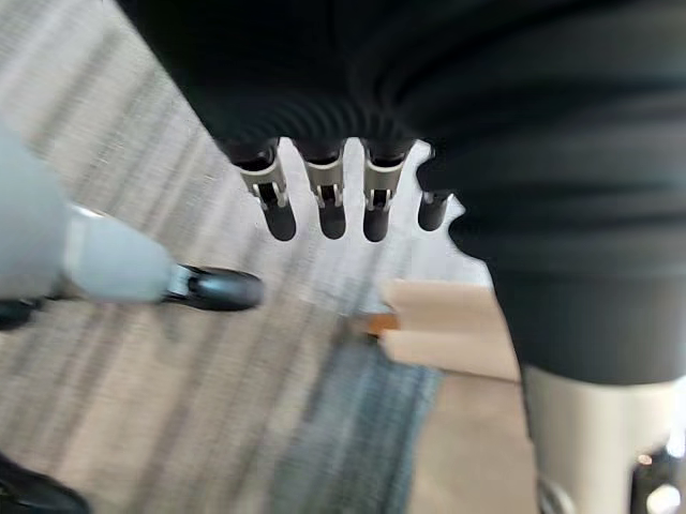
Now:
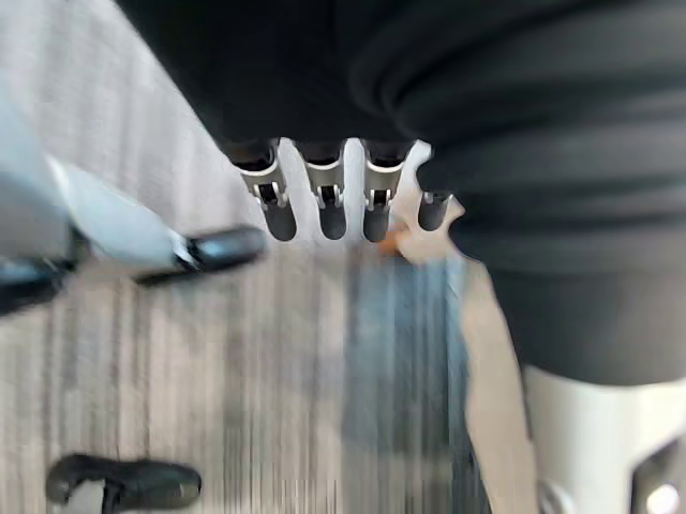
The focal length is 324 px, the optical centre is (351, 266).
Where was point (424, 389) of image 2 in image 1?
[366, 494]
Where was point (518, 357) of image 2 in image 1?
on the gripper
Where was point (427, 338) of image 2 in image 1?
[384, 439]
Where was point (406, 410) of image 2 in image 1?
out of view
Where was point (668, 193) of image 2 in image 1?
on the gripper
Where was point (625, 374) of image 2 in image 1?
on the gripper
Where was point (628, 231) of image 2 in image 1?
on the gripper
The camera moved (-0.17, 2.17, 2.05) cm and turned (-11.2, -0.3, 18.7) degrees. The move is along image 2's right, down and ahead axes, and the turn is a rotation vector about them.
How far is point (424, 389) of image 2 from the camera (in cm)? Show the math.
Match in image 1: (366, 494)
Lens distortion: small
Without the rotation = (366, 494) rotated by (11.2, 0.3, -18.7) degrees = (421, 396)
Shift in y = 396 - 389 = 7 px, too small to triangulate
Depth by eye: about 60.0 cm
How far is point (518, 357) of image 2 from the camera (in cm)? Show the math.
Match in image 1: it moves with the camera, so can't triangulate
Depth by eye: about 8.5 cm
